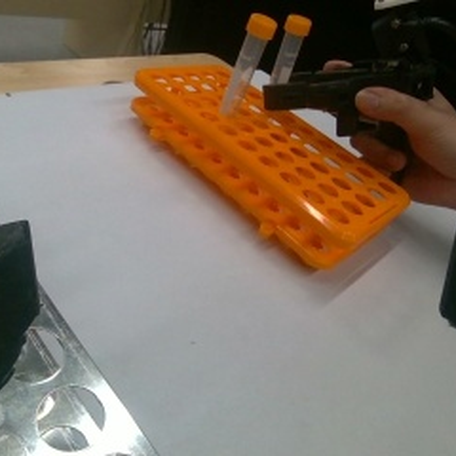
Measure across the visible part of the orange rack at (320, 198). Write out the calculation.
Actual size: about 23.9 cm
Edge pixels: (137, 76), (370, 238)
Apparent size = sqrt((370 - 137)^2 + (238 - 76)^2) = 284 px
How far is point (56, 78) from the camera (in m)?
0.465
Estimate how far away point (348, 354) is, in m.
0.263
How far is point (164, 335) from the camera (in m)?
0.233
